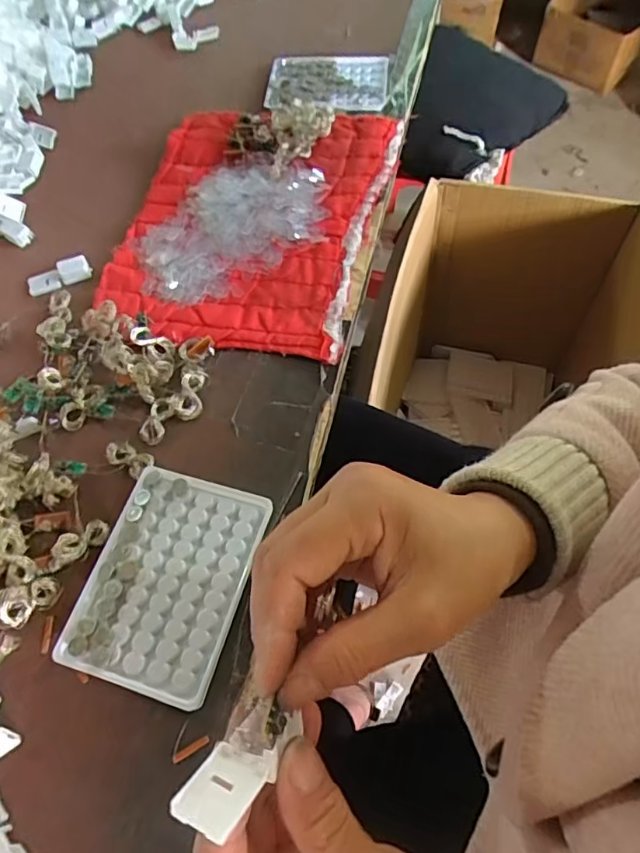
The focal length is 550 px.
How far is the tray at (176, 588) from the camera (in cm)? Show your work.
Edges: (199, 479), (123, 688)
Physical size ≈ 14.0 cm
Size in the image = √((199 − 123)² + (688 − 479)²) = 222 px
Depth = focal length × physical size ÷ size in the image = 550 × 14.0 ÷ 222 = 34.7 cm
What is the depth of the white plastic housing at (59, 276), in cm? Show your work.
Edges: (27, 288), (90, 266)
Physical size ≈ 5.9 cm
Size in the image = √((90 − 27)² + (288 − 266)²) = 67 px
Depth = focal length × physical size ÷ size in the image = 550 × 5.9 ÷ 67 = 48.4 cm
